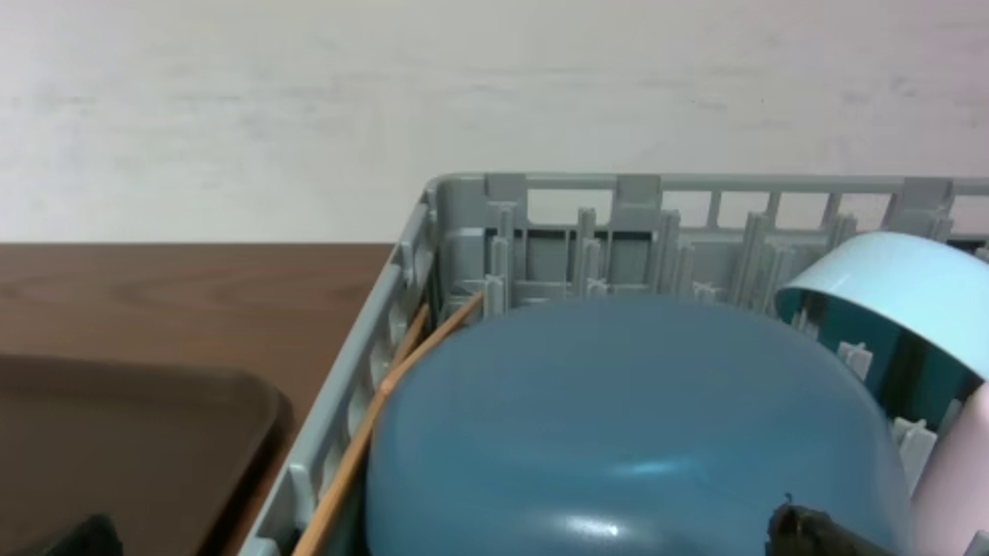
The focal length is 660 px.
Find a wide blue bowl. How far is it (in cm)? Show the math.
Pixel: (605, 432)
Opposite edges: (367, 492), (905, 492)
Apparent size = 905 - 367 = 538 px
Real size: about 17.2 cm
Distance from the camera = focal length * real size / apparent size = 660 * 17.2 / 538 = 21.1 cm
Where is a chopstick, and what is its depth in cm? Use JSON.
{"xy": [305, 554], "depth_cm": 20.0}
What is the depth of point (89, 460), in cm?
37.1
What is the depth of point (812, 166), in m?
0.54
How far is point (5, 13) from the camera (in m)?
0.56
